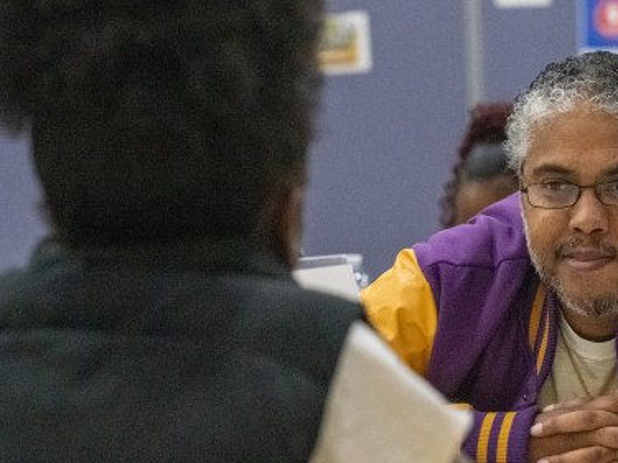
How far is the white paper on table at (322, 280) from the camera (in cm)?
408.8
